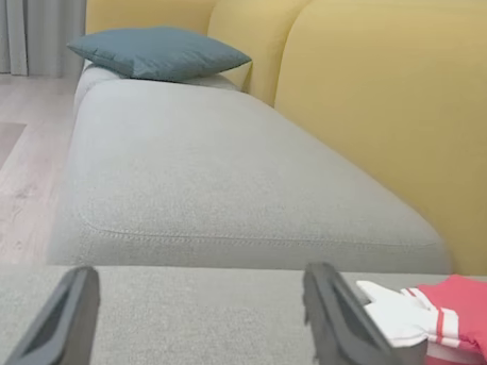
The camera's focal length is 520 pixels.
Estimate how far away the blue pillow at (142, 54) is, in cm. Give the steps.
Actual size ≈ 58.6 cm
Edge pixels: (77, 54), (244, 54)
Apparent size = 244 − 77 = 167 px
Distance from the camera = focal length × actual size ÷ apparent size = 520 × 58.6 ÷ 167 = 182.5 cm
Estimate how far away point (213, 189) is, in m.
0.731
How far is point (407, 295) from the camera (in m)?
0.448
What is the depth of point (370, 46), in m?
1.091
